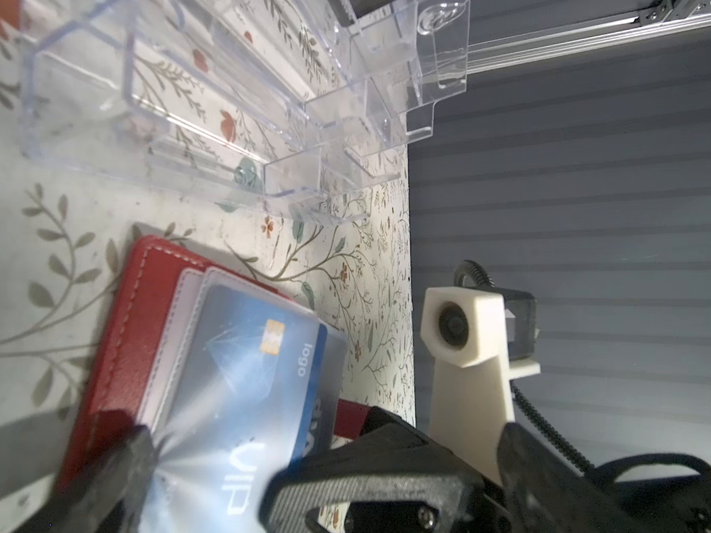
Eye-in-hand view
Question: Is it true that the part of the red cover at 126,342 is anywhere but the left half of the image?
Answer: no

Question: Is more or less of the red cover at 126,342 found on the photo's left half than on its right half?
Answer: more

